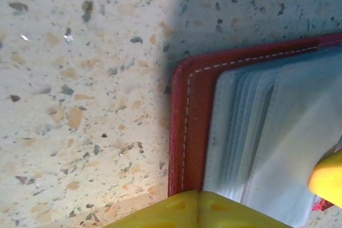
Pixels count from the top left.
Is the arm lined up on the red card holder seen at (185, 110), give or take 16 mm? No.
